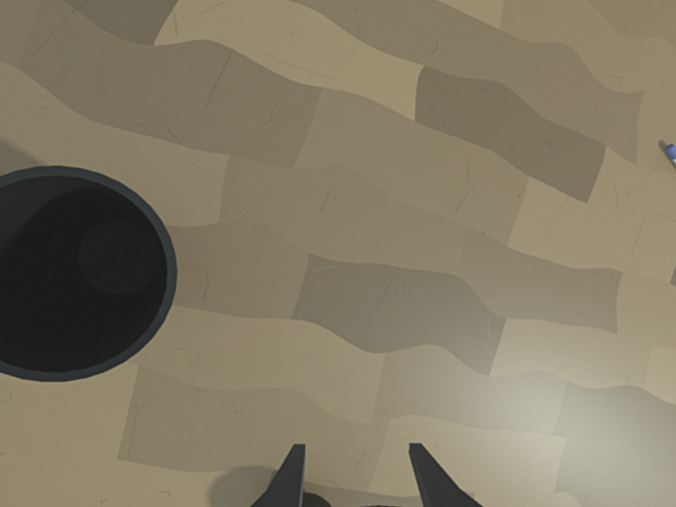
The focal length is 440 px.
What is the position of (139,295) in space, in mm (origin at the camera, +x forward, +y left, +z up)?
(223, 100, -21)

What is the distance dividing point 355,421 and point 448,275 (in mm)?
115

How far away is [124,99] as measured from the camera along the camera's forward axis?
23.8 centimetres

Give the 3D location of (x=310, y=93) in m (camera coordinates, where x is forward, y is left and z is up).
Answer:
(0.270, 0.017, 0.098)

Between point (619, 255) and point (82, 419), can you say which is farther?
point (619, 255)

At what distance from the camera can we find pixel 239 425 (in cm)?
26.3

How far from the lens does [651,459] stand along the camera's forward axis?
0.371 m

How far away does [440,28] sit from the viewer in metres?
0.296

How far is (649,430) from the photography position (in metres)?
0.369

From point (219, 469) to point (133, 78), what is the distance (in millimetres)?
227

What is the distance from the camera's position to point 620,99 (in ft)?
1.141

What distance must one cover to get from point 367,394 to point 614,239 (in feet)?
0.764

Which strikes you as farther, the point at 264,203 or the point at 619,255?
the point at 619,255

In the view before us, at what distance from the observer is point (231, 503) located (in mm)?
263

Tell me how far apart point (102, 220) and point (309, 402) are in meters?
0.159

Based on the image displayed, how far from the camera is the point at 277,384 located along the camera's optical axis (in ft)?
0.885

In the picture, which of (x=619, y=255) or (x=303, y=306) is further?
(x=619, y=255)
